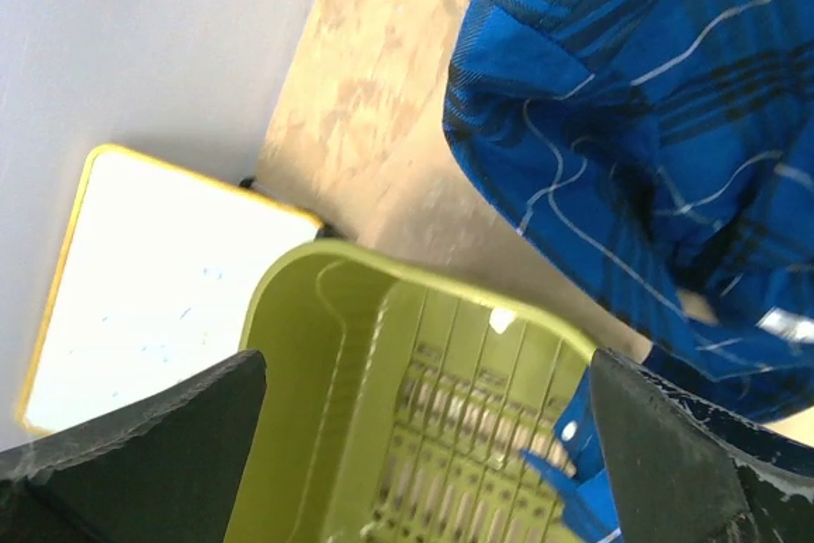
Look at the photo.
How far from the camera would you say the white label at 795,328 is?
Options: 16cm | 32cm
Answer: 32cm
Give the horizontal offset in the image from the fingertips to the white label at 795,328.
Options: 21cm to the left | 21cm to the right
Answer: 21cm to the right
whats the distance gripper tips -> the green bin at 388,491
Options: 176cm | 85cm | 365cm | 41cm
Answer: 41cm
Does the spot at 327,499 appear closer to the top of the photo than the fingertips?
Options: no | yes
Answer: no
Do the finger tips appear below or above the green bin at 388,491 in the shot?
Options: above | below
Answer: above
